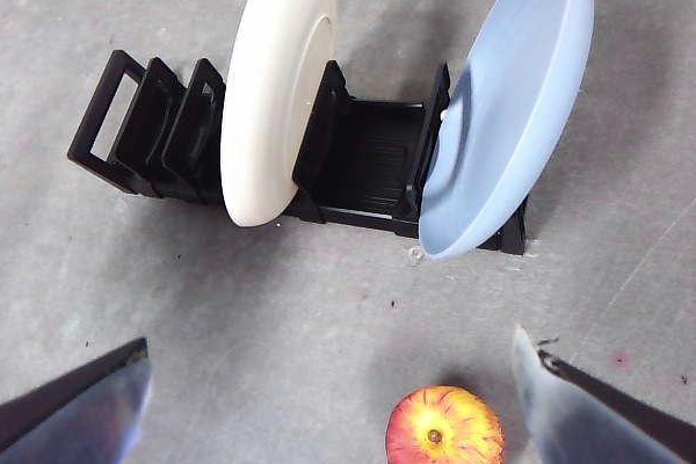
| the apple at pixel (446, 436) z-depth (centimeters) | 31.0 |
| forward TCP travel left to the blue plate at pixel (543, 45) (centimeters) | 16.4 |
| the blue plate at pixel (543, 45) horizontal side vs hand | right |
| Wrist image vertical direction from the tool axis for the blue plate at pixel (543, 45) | up |
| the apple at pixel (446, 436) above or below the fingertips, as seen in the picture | below |
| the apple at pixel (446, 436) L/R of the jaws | right |
